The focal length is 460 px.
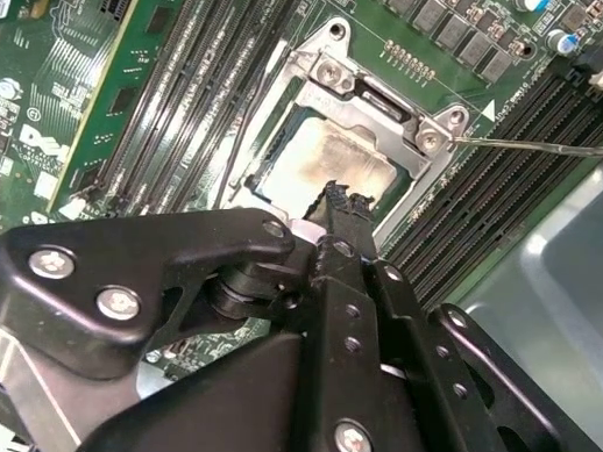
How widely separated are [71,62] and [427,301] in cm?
18.1

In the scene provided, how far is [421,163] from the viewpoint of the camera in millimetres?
182

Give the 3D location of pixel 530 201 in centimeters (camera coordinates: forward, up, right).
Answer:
(19.5, 1.0, 9.7)

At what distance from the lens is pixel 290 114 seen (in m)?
0.176

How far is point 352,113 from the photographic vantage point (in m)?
0.172

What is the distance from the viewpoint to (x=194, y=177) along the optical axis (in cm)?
19.0

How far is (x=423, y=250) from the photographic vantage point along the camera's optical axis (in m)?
0.207

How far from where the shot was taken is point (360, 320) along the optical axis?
90mm

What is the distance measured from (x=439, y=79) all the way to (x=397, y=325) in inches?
4.25

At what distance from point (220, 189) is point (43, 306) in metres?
0.132

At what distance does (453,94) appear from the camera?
174mm

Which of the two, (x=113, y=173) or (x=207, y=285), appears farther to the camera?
(x=113, y=173)

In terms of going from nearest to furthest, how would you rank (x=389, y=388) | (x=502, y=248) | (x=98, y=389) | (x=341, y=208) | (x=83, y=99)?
(x=98, y=389) → (x=389, y=388) → (x=341, y=208) → (x=83, y=99) → (x=502, y=248)

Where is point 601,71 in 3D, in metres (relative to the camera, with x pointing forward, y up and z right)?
(0.155, 0.052, 0.101)

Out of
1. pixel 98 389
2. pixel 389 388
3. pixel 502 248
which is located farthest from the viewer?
pixel 502 248

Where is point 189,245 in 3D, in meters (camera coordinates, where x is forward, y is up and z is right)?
(0.091, -0.004, -0.022)

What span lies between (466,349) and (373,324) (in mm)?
32

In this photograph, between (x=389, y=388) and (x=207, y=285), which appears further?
(x=207, y=285)

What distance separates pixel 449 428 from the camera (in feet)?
0.238

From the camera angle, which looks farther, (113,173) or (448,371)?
(113,173)

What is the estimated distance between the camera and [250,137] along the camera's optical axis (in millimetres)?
182

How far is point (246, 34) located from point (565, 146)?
0.130 metres

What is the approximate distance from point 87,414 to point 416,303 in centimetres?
7.8
